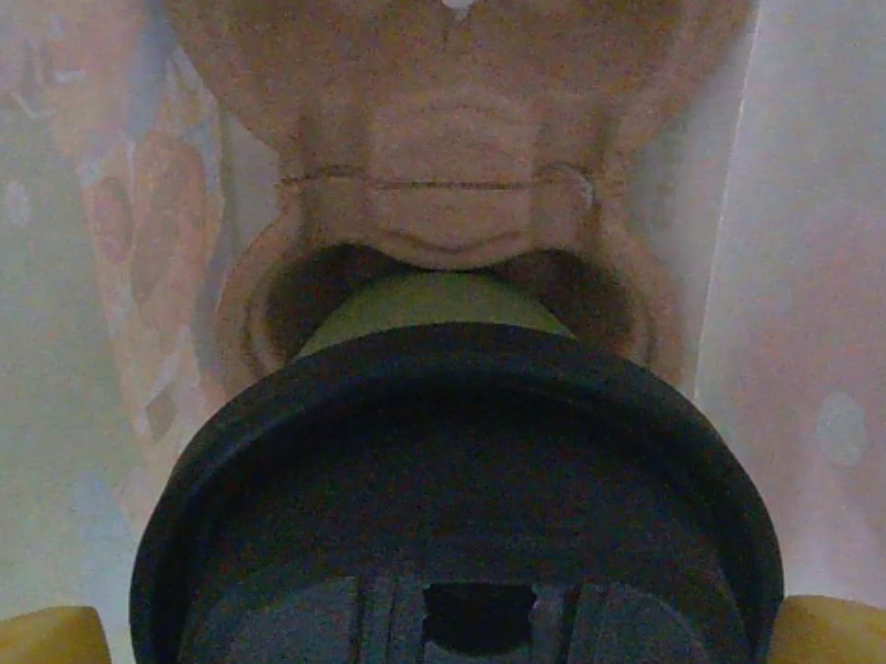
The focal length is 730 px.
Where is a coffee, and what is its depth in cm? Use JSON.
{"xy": [458, 566], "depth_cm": 7.8}
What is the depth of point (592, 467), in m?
0.092
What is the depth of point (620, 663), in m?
0.083
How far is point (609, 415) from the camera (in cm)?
9.8
